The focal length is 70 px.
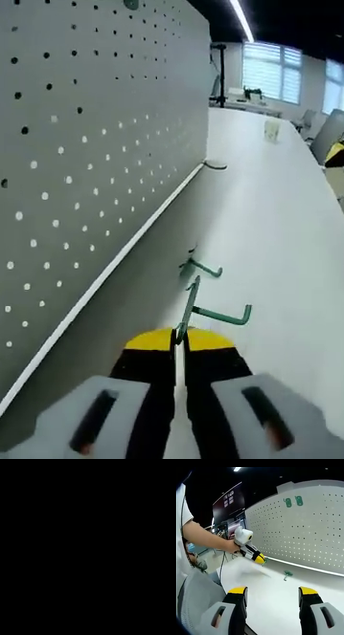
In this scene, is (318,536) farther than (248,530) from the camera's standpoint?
No

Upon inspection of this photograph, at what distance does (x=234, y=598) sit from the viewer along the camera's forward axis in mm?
68

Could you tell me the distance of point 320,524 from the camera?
19.3 centimetres

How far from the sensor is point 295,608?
0.508 feet

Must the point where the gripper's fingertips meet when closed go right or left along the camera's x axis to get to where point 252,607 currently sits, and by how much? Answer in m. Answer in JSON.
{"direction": "left", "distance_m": 0.066}

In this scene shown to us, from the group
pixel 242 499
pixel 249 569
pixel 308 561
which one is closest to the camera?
pixel 308 561

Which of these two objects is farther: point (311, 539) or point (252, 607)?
point (311, 539)

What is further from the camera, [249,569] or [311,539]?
[249,569]

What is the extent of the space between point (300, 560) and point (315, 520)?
20.7cm

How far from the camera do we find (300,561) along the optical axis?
32.8 centimetres

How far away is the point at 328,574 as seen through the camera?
21.2 cm

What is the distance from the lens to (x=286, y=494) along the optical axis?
0.239 m

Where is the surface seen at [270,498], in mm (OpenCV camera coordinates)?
(41, -272, 307)

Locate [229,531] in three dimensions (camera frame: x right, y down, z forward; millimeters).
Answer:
(-450, -283, 985)

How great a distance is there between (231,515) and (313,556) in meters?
0.846

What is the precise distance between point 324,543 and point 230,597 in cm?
32.5

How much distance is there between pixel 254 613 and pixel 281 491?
332.0 centimetres

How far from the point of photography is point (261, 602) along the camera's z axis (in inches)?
8.59

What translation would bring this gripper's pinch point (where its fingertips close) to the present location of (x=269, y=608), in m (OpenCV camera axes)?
(-0.009, 0.126, 0.063)

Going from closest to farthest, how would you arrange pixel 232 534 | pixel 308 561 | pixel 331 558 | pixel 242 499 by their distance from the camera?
pixel 331 558, pixel 308 561, pixel 242 499, pixel 232 534

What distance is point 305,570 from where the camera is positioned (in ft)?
0.976

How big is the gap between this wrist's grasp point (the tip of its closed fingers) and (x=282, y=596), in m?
0.145

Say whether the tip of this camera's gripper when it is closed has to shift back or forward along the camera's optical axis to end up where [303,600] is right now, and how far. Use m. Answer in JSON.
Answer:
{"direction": "back", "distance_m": 0.068}

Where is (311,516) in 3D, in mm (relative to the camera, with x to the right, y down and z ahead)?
(189, -135, 206)

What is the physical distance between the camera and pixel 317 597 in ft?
0.165

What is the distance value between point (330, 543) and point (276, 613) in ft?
1.029

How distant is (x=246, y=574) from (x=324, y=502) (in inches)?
19.68
